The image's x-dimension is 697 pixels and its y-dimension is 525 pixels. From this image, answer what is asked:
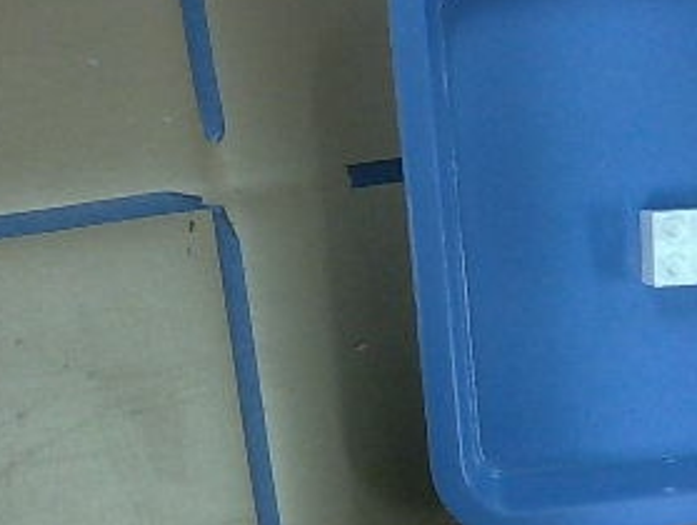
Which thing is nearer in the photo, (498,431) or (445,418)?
(445,418)

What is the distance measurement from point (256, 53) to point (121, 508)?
0.686 feet

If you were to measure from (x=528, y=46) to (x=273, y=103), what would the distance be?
0.112 metres

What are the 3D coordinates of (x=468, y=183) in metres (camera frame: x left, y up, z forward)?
(-0.052, 0.034, 0.505)

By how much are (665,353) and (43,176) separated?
0.284m

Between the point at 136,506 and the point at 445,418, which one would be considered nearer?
the point at 445,418

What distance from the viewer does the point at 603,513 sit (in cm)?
49.0

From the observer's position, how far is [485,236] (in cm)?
50.7

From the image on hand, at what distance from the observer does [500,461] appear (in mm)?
515

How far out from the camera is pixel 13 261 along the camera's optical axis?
0.502 m

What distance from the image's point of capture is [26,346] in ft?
1.659

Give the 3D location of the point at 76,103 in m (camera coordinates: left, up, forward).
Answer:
(0.117, 0.068, 0.498)

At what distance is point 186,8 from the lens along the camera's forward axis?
1.630 ft

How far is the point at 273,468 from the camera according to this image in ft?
1.685

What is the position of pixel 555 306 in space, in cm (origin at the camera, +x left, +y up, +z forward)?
(-9.2, -1.9, 51.1)

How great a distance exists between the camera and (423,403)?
20.23 inches

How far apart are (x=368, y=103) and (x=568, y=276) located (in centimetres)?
11.6

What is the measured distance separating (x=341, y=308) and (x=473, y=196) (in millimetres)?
76

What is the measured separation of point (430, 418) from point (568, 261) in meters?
0.095

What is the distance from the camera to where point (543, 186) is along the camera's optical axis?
507mm
